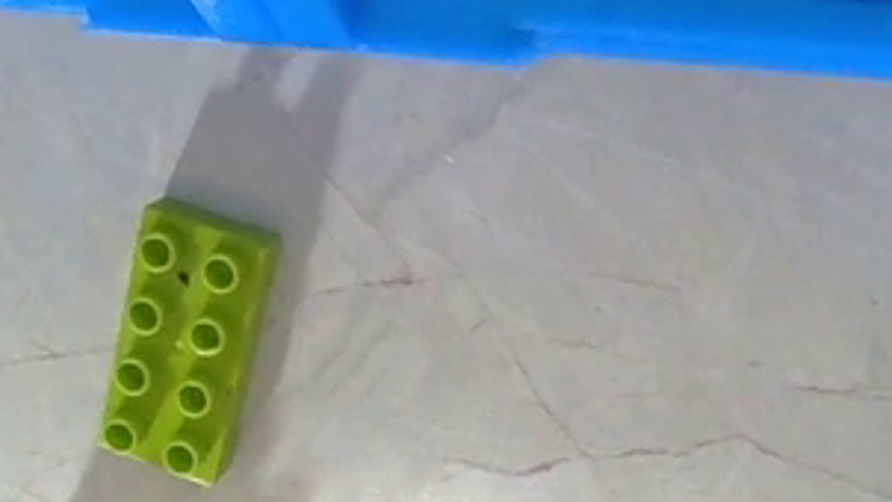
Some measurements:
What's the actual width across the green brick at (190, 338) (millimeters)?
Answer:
32 millimeters
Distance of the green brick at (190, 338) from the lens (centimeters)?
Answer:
26.8 centimeters
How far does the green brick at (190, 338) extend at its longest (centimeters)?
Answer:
6.3 centimeters
